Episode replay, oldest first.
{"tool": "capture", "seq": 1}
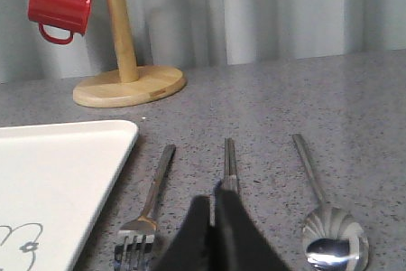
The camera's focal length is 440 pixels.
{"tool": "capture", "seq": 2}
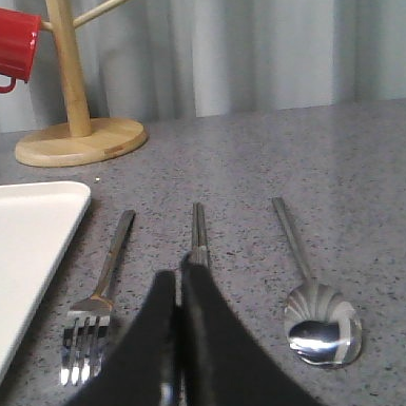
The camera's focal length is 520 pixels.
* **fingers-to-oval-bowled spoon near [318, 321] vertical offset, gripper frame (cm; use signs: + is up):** -9.2
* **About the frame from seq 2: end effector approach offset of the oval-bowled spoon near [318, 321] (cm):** 11.6
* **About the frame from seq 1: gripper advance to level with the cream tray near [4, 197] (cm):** 20.7
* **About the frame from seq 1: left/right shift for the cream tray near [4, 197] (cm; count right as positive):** -16.5
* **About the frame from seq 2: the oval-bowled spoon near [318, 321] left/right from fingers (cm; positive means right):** +6.8
